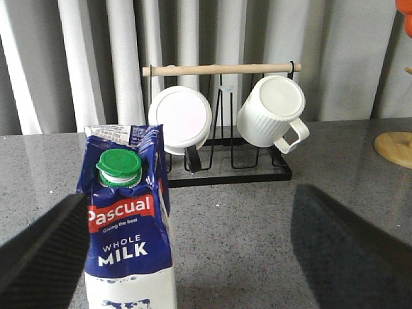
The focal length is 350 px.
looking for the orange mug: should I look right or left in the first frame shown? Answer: right
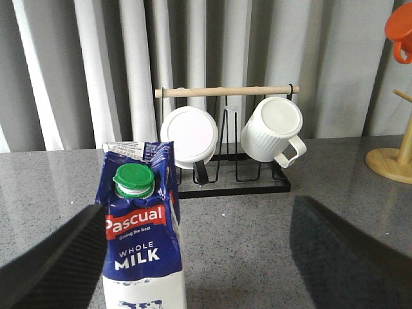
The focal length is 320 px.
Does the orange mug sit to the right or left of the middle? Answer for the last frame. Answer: right
